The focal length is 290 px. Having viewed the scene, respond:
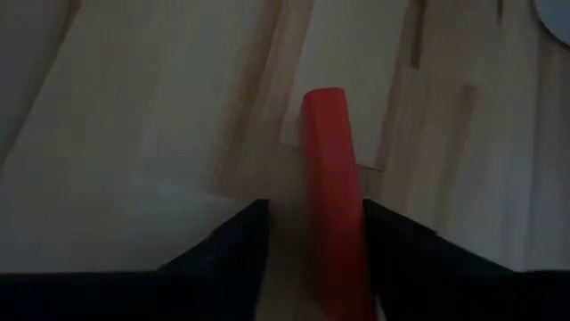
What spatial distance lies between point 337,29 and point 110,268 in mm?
126

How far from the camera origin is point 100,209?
0.328ft

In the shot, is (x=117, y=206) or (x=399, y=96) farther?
(x=399, y=96)

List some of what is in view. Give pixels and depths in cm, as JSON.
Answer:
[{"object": "red block", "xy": [331, 179], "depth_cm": 9.0}]

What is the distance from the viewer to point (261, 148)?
0.11 m

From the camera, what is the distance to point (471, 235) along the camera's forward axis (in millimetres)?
114

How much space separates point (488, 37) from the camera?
132 mm

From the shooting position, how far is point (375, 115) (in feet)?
0.39

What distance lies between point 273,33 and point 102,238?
0.10 m

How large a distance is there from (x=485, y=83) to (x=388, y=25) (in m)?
0.05

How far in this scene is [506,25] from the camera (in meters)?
0.14

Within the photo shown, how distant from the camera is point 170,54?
113 mm

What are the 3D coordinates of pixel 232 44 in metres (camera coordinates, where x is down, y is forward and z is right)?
(-0.048, 0.117, -0.023)

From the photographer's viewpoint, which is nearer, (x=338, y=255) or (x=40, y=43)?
(x=338, y=255)

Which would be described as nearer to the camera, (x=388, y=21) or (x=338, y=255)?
(x=338, y=255)

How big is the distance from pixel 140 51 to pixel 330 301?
113 millimetres

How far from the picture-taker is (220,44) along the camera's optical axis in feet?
0.38

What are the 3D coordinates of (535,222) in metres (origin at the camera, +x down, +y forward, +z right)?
(0.025, 0.118, 0.102)
